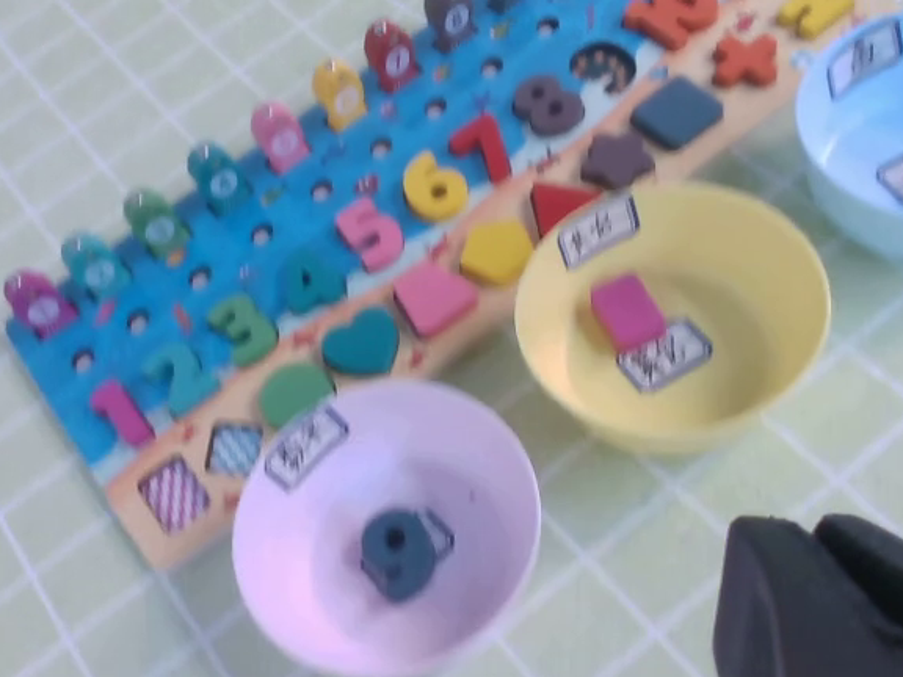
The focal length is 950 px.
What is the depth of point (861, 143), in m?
0.44
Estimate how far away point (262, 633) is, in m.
0.39
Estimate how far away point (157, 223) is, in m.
0.48
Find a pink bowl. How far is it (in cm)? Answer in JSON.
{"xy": [389, 445], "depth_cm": 40.6}
